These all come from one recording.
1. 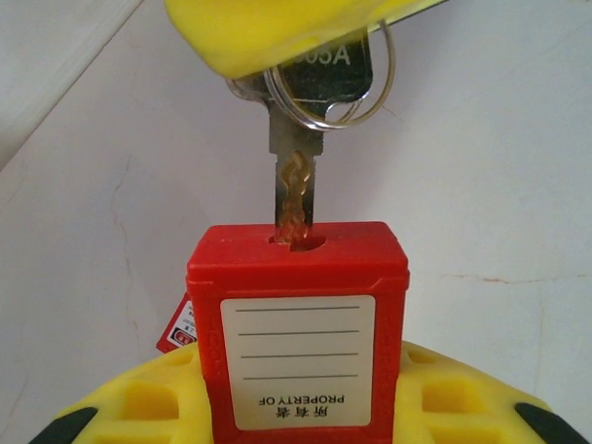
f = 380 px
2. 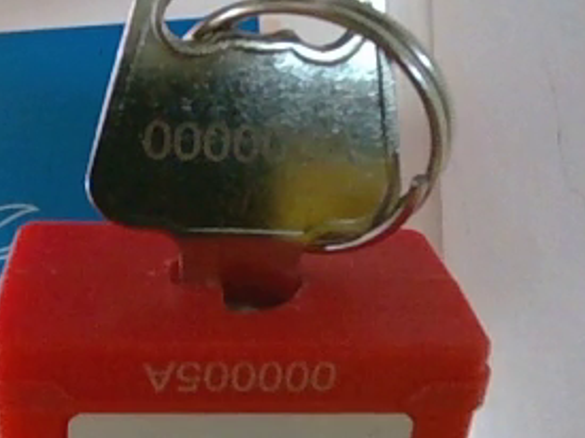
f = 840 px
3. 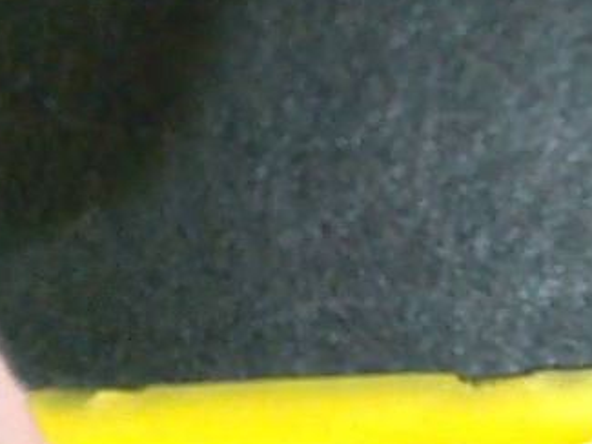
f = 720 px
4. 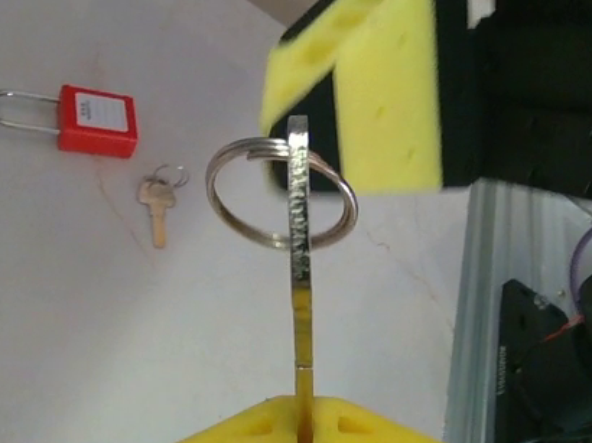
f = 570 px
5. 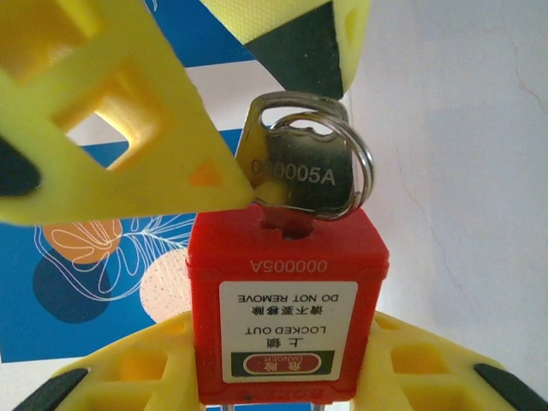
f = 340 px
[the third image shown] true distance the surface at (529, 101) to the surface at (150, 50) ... 2 cm.
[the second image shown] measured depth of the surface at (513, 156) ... 47 cm.
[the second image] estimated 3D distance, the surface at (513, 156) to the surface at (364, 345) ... 42 cm.
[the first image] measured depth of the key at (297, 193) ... 7 cm.
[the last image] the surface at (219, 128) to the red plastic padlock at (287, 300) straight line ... 61 cm.
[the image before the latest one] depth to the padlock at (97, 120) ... 35 cm.
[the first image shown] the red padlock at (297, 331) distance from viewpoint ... 7 cm.
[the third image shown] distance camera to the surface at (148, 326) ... 4 cm.
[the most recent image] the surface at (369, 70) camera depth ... 48 cm.
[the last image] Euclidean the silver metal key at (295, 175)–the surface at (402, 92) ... 35 cm.
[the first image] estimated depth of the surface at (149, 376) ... 7 cm.
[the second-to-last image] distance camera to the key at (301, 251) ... 8 cm.
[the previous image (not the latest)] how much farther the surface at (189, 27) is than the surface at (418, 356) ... 8 cm.
